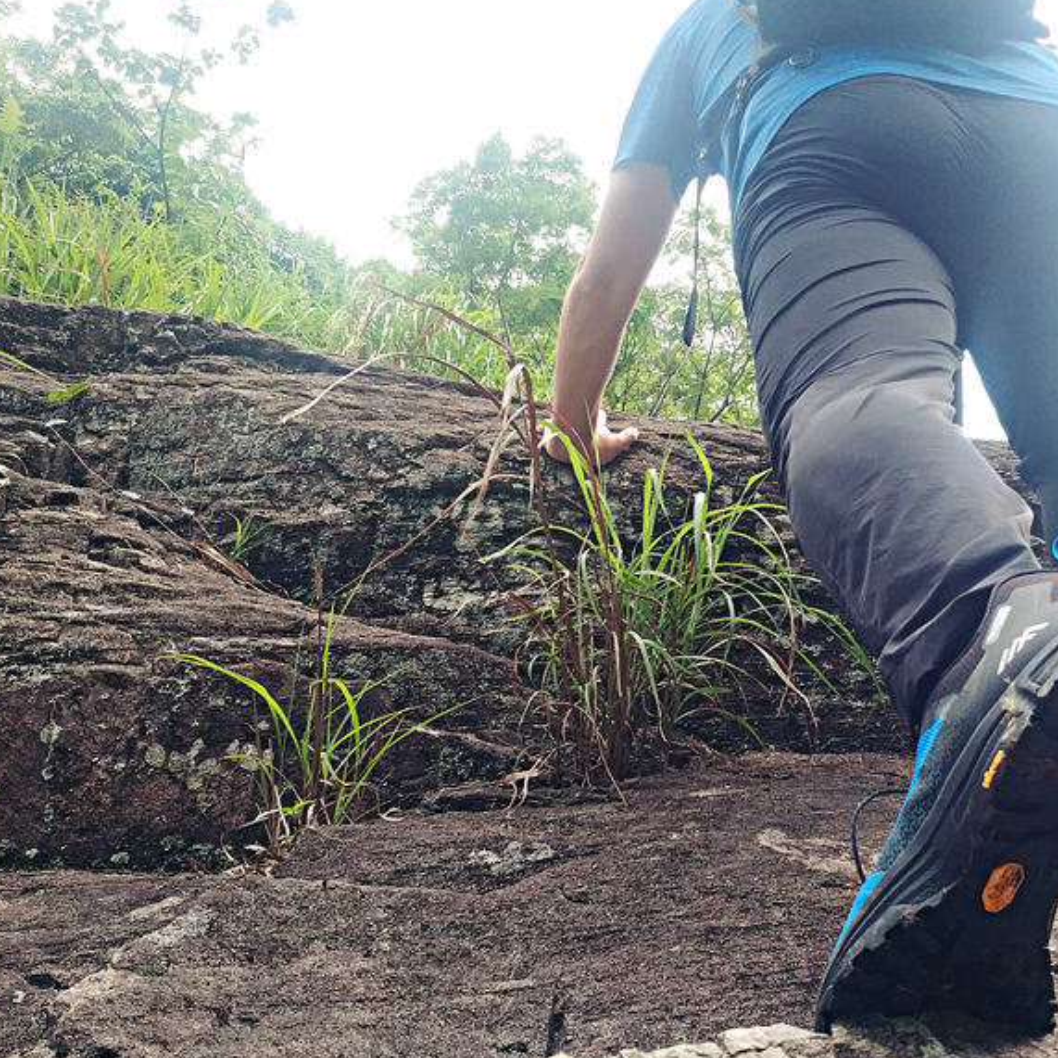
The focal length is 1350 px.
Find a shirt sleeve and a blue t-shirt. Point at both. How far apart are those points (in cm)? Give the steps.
Shirt sleeve: pixel (666, 110), depth ≈ 148.7 cm
Blue t-shirt: pixel (727, 52), depth ≈ 135.5 cm
Difference in the image plane ≈ 6.6 cm
Depth difference = 148.7 - 135.5 = 13.2 cm
Total distance = √(difference in the image plane² + depth difference²) = √(6.6² + 13.2²) = 14.8 cm
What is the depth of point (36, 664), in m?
1.642
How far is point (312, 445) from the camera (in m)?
2.131
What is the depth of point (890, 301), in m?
1.064
